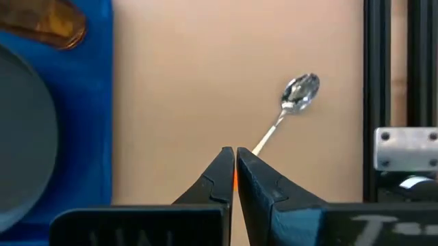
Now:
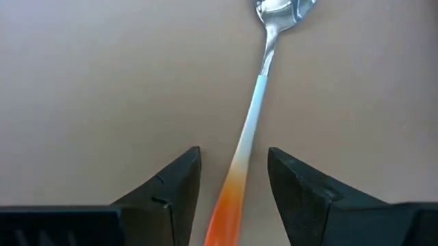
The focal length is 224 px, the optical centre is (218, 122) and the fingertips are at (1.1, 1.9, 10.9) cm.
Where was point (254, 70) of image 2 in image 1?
[272, 123]
